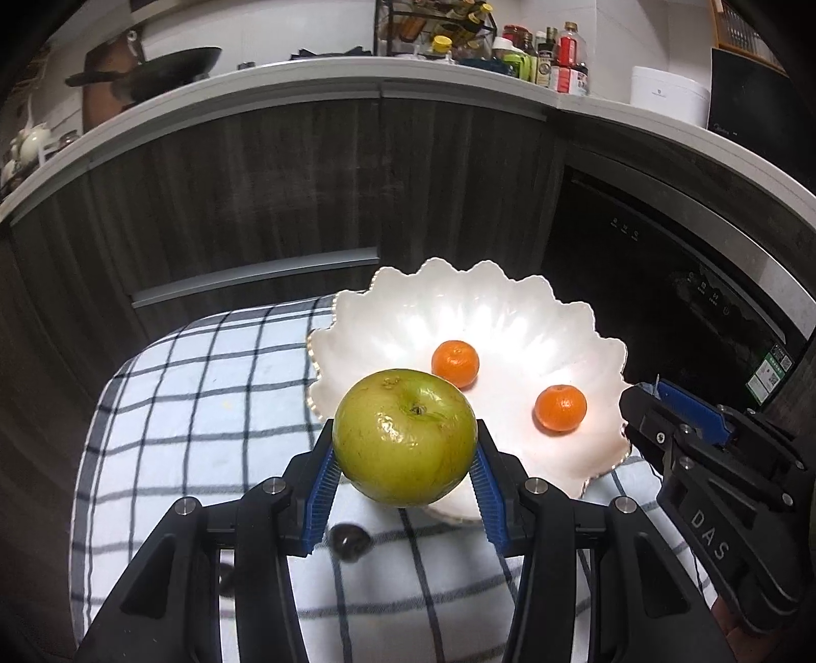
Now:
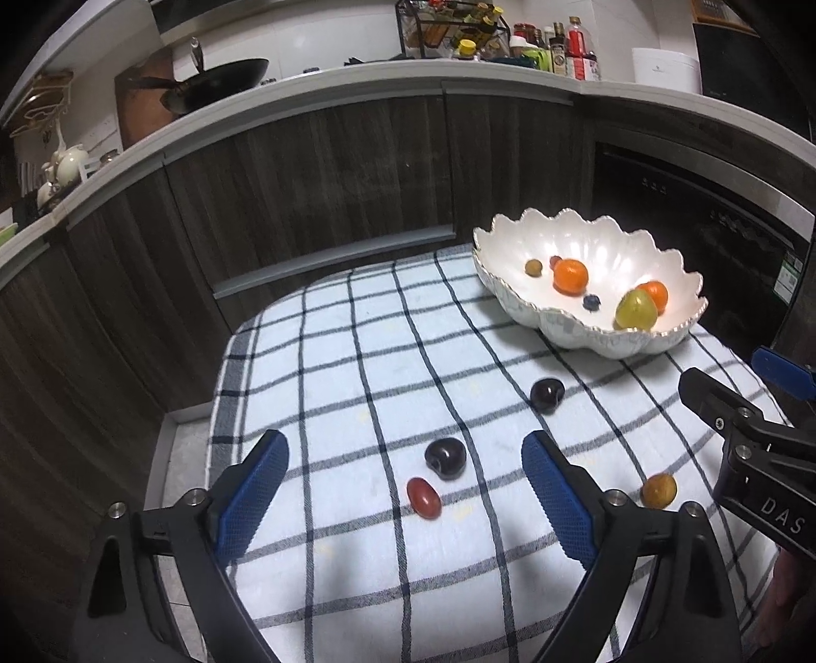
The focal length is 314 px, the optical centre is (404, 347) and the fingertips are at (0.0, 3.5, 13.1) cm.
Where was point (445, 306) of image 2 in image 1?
[291, 385]
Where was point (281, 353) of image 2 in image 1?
[135, 414]
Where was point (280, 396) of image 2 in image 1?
[124, 465]
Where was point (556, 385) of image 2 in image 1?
[356, 536]
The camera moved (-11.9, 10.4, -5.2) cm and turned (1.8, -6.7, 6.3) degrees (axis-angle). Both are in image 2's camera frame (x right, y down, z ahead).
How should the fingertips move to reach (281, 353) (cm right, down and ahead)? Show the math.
Same point in image 1: (135, 414)
Lens distortion: too large to triangulate
Depth ≈ 32.1 cm
Right of the camera ≈ -13.2 cm
Down from the camera ≈ 0.7 cm
From the fingertips = (right, down, depth) - fingertips = (-13.2, 0.7, 32.1) - (0.0, 3.5, 13.1) = (-13.2, -2.8, 19.0) cm
Between the fingers? no
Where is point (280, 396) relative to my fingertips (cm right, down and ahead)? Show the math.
Same point in image 1: (124, 465)
Lens distortion: too large to triangulate
Depth ≈ 27.5 cm
Right of the camera ≈ -11.6 cm
Down from the camera ≈ 4.6 cm
From the fingertips = (right, down, depth) - fingertips = (-11.6, 4.6, 27.5) - (0.0, 3.5, 13.1) = (-11.6, 1.1, 14.4) cm
Between the fingers? no
